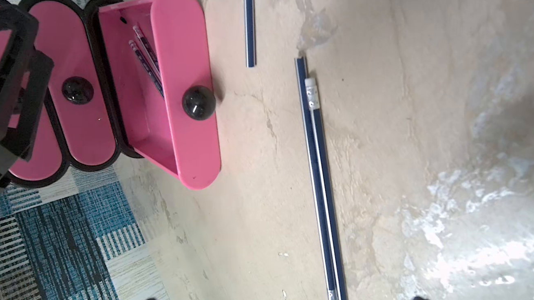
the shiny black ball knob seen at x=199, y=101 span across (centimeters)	3.0
